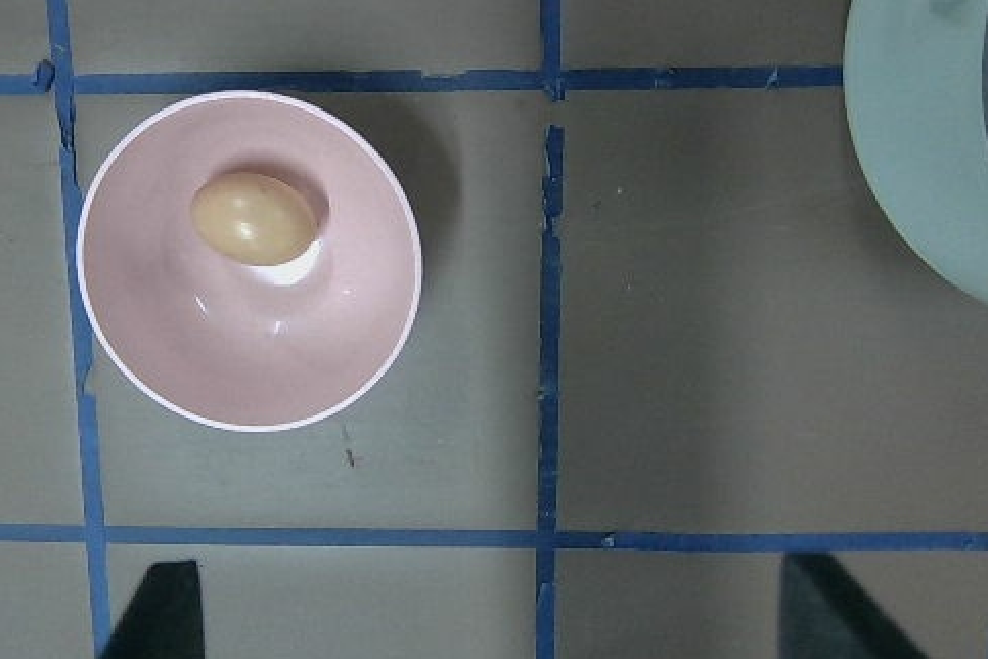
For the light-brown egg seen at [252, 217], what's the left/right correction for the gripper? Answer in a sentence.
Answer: The side offset from the fingertips to the light-brown egg seen at [252, 217] works out to 8.6 centimeters left.
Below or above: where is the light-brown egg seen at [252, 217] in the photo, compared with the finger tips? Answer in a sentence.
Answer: In the photo, the light-brown egg seen at [252, 217] is above the finger tips.
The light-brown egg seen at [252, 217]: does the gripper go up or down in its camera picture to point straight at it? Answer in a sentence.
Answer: Per the wrist feed, pointing the jaws at the light-brown egg seen at [252, 217] needs a move up.
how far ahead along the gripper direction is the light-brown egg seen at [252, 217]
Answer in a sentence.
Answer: The light-brown egg seen at [252, 217] lies ahead of the gripper tips, along the gripper axis, by 28.6 centimeters.
